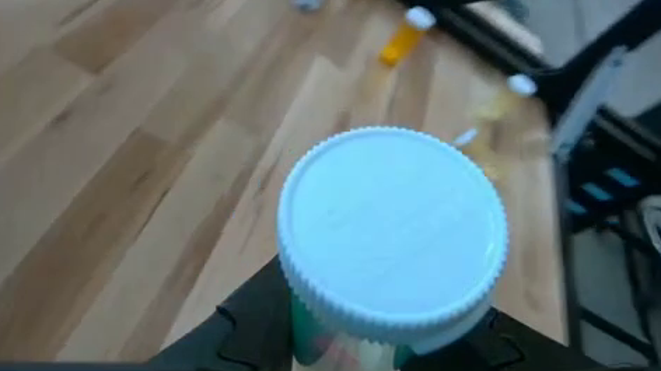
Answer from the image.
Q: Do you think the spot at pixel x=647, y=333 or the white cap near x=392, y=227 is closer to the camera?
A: The white cap near x=392, y=227
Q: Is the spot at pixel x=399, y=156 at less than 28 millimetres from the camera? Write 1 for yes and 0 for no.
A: 0
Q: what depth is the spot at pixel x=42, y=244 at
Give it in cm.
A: 24.5 centimetres
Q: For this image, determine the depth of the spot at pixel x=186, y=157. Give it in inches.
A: 12.7 inches
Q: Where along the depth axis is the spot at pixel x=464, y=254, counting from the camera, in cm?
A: 6.0 centimetres
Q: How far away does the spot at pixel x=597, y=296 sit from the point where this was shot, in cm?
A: 206.8 centimetres
